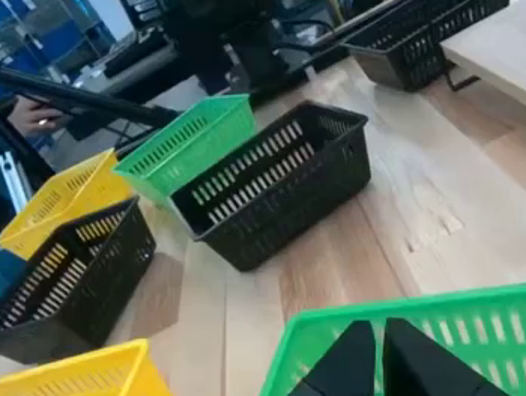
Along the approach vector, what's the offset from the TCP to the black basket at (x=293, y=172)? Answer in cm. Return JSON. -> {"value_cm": 25.5}
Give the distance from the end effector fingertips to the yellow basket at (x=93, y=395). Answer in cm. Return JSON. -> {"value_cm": 24.9}
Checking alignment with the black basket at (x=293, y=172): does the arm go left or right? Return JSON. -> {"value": "left"}
